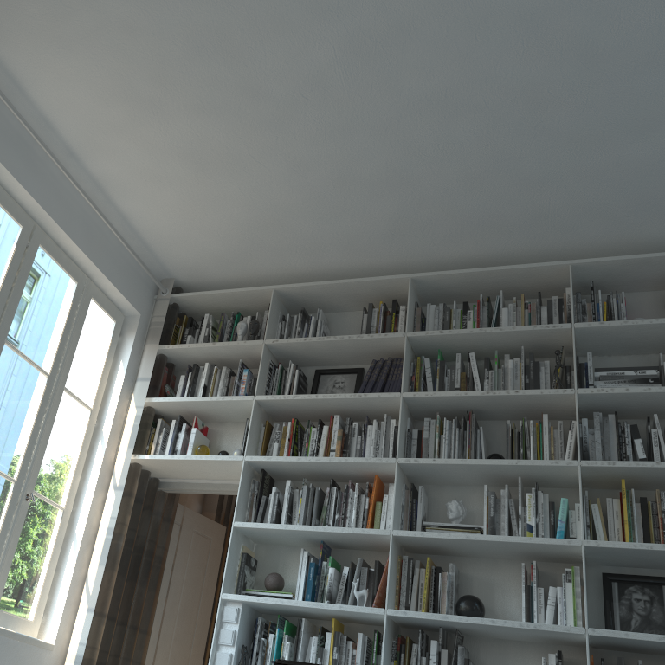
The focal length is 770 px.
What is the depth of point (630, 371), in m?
3.836
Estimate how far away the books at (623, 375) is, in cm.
383.2
